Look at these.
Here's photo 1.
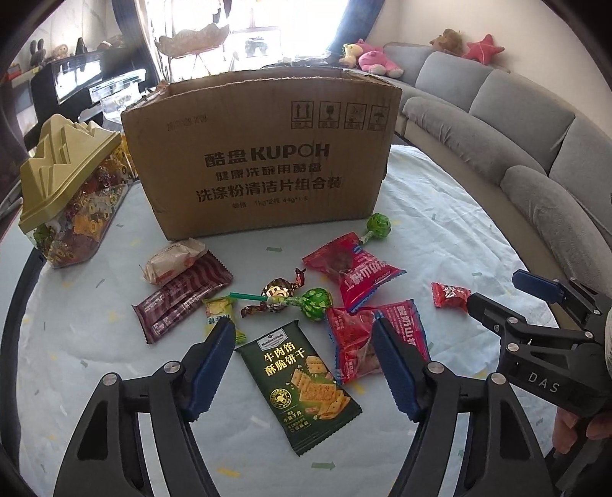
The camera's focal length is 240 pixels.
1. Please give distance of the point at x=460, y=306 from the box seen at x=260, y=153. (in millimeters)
219
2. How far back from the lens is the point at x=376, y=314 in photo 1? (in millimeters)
164
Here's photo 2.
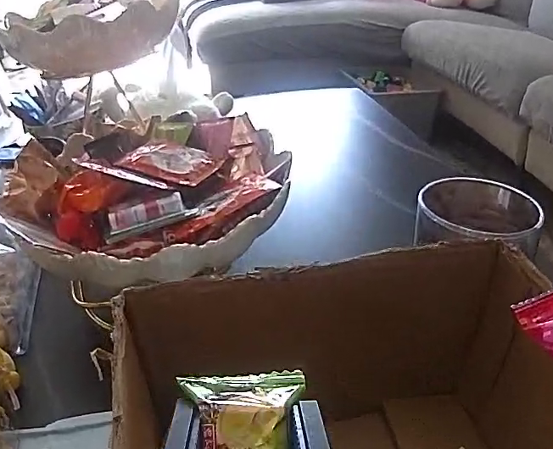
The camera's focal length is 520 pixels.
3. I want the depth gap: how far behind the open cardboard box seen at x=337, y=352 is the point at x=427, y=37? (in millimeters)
1317
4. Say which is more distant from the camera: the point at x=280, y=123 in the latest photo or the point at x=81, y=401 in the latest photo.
point at x=280, y=123 in the latest photo
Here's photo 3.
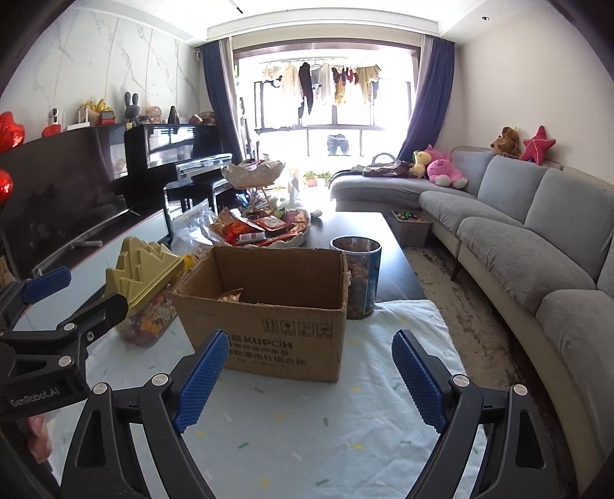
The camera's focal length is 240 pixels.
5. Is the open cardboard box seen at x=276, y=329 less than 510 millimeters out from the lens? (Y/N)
Y.
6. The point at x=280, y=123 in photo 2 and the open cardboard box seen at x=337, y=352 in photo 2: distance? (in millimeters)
615
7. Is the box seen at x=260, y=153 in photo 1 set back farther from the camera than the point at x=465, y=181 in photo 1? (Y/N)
N.
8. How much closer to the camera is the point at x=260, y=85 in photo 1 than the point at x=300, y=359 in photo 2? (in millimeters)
185
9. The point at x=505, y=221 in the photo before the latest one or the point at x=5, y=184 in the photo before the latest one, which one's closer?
point at x=505, y=221 in the photo before the latest one
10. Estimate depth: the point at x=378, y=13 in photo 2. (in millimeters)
1783
